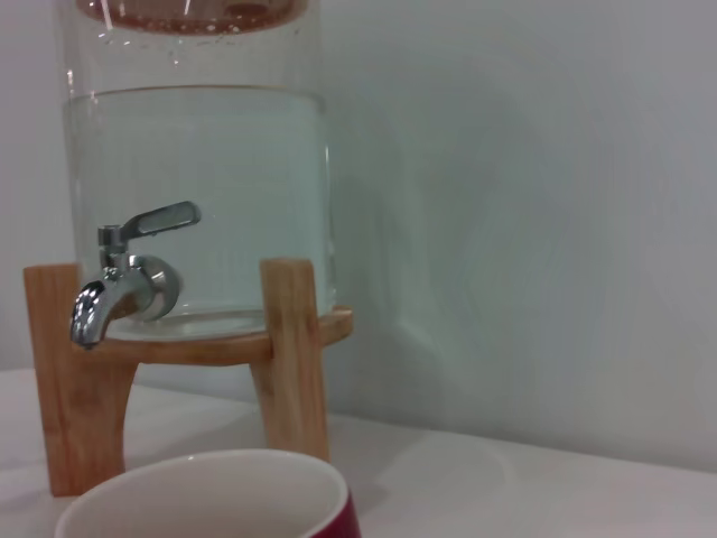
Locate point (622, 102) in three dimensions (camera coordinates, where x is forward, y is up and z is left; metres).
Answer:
(0.413, 0.103, -0.155)

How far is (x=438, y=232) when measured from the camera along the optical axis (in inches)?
19.43

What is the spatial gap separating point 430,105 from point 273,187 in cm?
16.4

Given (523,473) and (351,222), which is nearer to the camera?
(523,473)

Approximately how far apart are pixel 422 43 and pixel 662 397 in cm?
28.4

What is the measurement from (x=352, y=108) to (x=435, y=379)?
0.22 m

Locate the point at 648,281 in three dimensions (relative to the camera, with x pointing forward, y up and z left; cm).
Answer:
(42.1, -0.6, -17.3)

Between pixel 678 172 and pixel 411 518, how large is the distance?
252mm

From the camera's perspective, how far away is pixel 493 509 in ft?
1.24

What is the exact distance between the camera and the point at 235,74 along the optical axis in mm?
361

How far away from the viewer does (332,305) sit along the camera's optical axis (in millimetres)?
411

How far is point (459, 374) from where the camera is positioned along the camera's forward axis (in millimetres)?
501

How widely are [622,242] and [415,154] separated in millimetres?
157

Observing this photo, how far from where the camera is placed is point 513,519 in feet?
1.20

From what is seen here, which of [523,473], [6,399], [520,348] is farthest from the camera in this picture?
[6,399]

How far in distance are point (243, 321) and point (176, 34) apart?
0.502 feet

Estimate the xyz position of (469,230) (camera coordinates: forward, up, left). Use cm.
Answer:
(48.0, 3.0, -7.4)

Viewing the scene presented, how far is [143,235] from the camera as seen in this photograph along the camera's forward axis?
0.33 metres

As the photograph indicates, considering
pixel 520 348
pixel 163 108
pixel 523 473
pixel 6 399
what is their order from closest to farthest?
1. pixel 163 108
2. pixel 523 473
3. pixel 520 348
4. pixel 6 399

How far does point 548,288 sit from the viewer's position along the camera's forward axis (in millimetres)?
455

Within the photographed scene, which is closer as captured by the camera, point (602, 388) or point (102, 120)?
point (102, 120)

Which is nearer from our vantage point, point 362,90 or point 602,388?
point 602,388

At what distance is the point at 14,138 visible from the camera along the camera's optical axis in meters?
0.77
